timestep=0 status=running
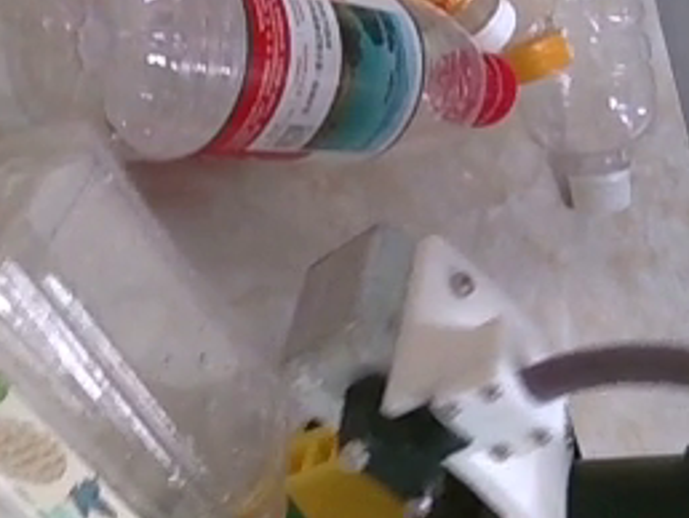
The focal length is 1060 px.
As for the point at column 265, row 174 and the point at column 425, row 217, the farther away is the point at column 425, row 217.
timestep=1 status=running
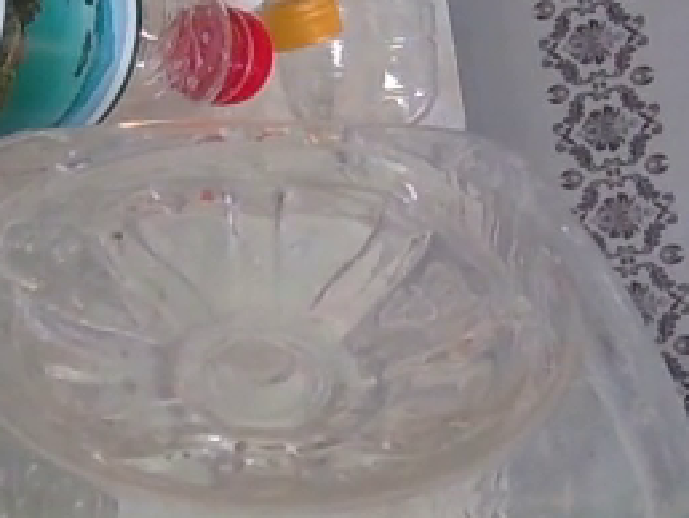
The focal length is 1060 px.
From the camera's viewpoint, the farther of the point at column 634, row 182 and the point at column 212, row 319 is the point at column 634, row 182.
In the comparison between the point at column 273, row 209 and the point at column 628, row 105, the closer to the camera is the point at column 273, row 209.
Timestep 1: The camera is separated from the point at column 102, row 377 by 7.6 centimetres.
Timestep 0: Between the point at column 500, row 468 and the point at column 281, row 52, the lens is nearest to the point at column 500, row 468.
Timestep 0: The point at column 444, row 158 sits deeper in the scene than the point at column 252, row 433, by 22.4 centimetres.
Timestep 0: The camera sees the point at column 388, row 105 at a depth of 34.4 centimetres.
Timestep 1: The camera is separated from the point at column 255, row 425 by 7.5 centimetres.
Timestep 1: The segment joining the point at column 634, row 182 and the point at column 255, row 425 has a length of 67.0 centimetres.
